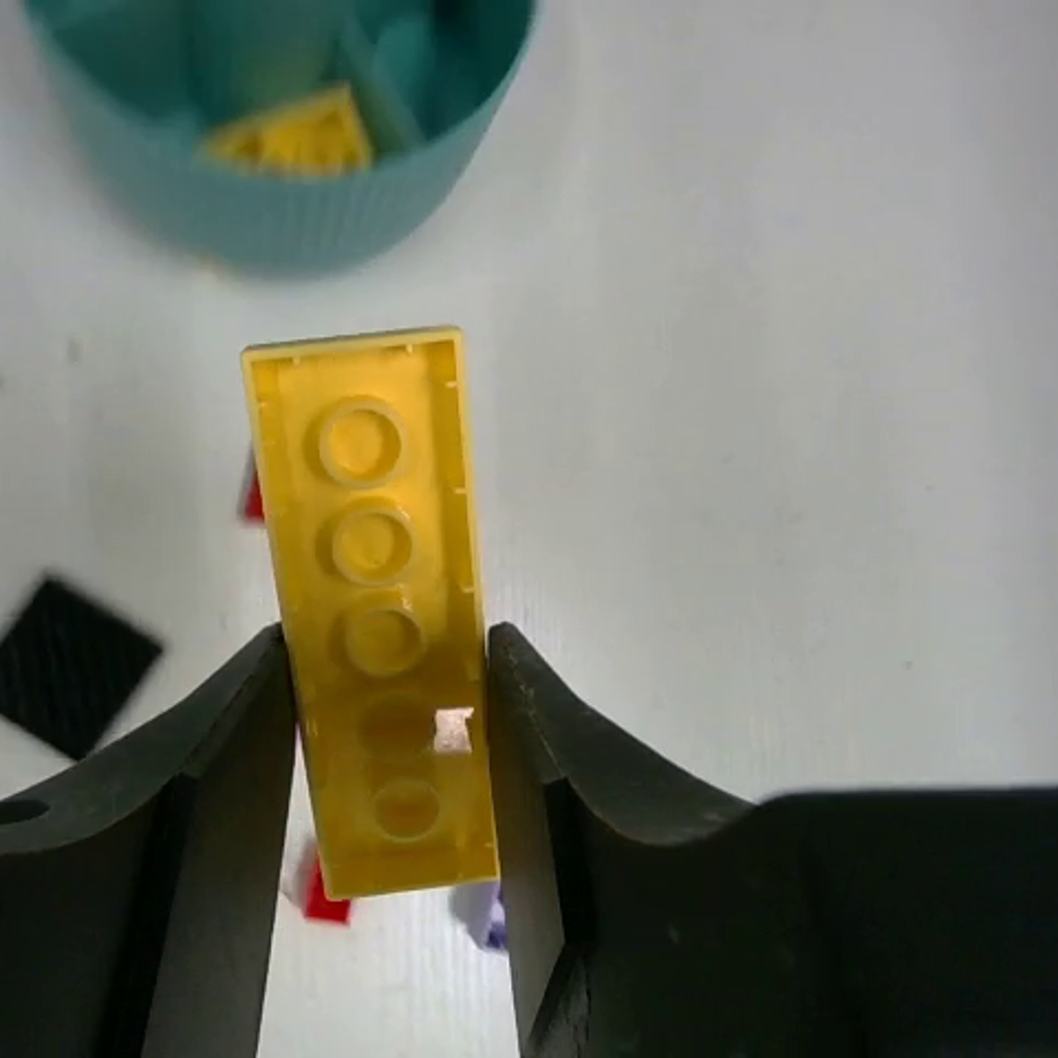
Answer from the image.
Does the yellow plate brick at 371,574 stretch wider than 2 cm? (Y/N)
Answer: Y
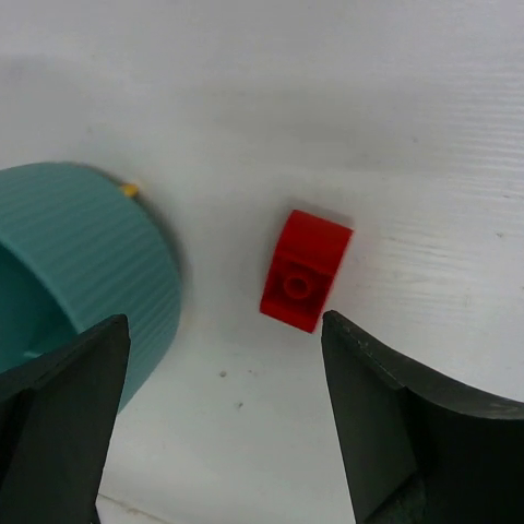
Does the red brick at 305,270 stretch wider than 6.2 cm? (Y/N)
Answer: N
